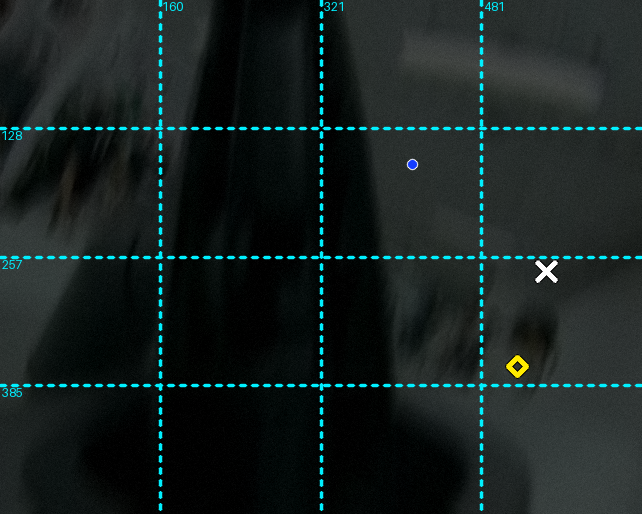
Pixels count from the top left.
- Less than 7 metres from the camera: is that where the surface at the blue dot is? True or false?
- true
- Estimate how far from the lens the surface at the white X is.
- 4.27 metres
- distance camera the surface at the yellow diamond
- 1.47 metres
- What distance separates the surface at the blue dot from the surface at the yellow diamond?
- 3.35 metres
